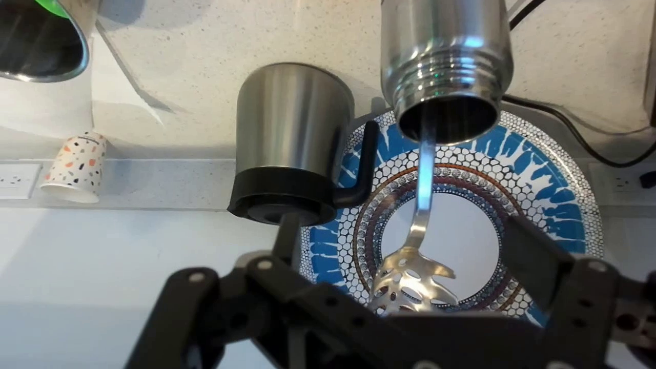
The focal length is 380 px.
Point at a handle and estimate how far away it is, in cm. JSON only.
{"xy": [349, 196], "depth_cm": 44.8}
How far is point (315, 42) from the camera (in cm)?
43.7
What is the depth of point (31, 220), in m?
0.764
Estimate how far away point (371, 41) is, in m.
0.429
